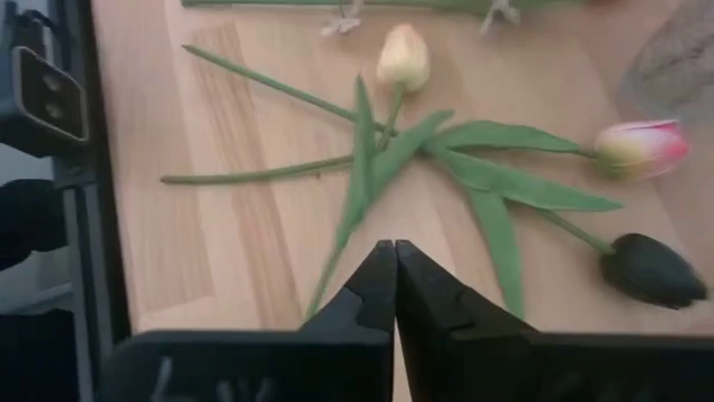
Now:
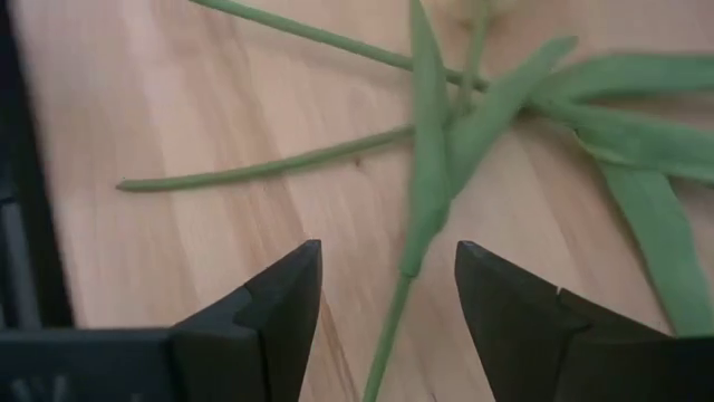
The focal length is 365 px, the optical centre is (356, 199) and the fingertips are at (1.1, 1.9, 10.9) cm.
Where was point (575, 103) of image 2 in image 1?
[450, 150]
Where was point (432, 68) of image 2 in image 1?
[365, 122]
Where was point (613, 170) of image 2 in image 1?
[473, 192]
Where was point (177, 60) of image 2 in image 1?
[207, 100]
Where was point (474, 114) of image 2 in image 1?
[386, 152]
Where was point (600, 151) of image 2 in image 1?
[465, 180]
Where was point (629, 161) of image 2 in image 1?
[481, 187]
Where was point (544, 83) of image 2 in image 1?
[433, 136]
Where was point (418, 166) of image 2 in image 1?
[353, 181]
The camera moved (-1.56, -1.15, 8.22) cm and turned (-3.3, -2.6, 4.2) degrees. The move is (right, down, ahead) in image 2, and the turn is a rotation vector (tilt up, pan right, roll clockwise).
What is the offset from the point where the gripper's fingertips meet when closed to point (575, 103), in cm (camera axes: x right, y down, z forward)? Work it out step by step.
Same point in image 1: (450, 150)
Lens distortion: small
Corrected for the turn = (450, 150) rotated by (3.3, 2.6, -4.2) degrees = (464, 120)
Shift in x = 464 - 575 = -111 px
Pixels from centre = 464 - 356 = 108 px
Depth = (focal length * move right - pixels from centre * move ahead) / shift = (365 * (-1.56) - 108 * 8.22) / (-111) = (-569.4 - 887.76) / (-111) = -1457.16 / (-111) = 13.1 cm
Right of the camera = (x - centre x) * depth / focal length = (575 - 356) * 13.1 / 365 = 7.9 cm
Down from the camera = (y - centre y) * depth / focal length = (103 - 199) * 13.1 / 365 = -3.4 cm
Offset = (right, down, depth) - fingertips = (7.9, -3.4, 13.1) - (1.1, 1.9, 10.9) = (6.8, -5.3, 2.2) cm
Would closing now pinch that exact spot? no
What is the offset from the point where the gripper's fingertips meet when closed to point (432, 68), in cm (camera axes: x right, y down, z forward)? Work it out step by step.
Same point in image 1: (365, 122)
Lens distortion: small
Corrected for the turn = (365, 122) rotated by (3.3, 2.6, -4.2) degrees = (375, 99)
Shift in x = 375 - 432 = -57 px
Pixels from centre = 375 - 356 = 19 px
Depth = (focal length * move right - pixels from centre * move ahead) / shift = (365 * (-1.56) - 19 * 8.22) / (-57) = (-569.4 - 156.18) / (-57) = -725.58 / (-57) = 12.7 cm
Right of the camera = (x - centre x) * depth / focal length = (432 - 356) * 12.7 / 365 = 2.6 cm
Down from the camera = (y - centre y) * depth / focal length = (68 - 199) * 12.7 / 365 = -4.6 cm
Offset = (right, down, depth) - fingertips = (2.6, -4.6, 12.7) - (1.1, 1.9, 10.9) = (1.5, -6.5, 1.8) cm
Would closing now pinch that exact spot? no
